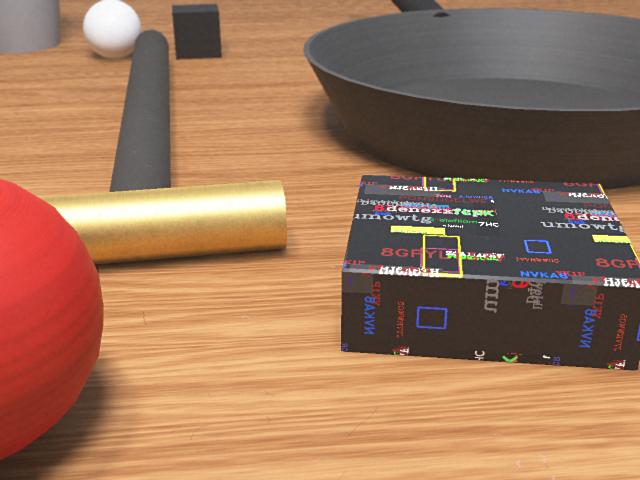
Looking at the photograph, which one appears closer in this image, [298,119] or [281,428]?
[281,428]

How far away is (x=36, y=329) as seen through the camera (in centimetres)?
17.3

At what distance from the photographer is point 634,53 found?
1.604ft

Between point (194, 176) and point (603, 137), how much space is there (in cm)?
18.6

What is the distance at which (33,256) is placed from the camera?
176mm

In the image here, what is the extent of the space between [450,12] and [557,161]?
0.221 meters

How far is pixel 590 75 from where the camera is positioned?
19.87 inches

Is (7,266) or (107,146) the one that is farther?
(107,146)

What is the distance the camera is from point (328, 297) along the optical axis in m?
0.273

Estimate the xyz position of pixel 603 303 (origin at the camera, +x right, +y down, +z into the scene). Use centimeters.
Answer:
(8.1, 1.8, 22.4)

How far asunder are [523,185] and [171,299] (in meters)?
0.133

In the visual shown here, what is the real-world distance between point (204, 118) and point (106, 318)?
223mm

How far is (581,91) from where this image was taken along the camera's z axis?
1.621 feet

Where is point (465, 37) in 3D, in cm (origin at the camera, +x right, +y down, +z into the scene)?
(9.8, -13.6, 52.7)

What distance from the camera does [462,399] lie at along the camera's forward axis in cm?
22.2

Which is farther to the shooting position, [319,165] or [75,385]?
[319,165]

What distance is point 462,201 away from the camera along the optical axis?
27.4cm
